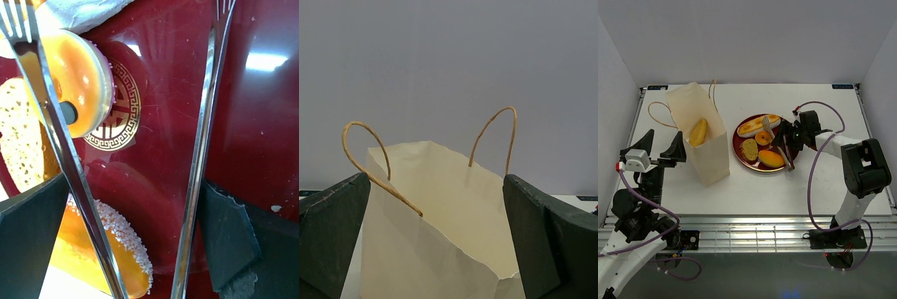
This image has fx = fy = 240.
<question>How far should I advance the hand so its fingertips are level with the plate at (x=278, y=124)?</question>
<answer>It's 9 millimeters.</answer>
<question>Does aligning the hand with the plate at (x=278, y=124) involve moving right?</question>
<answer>Yes</answer>
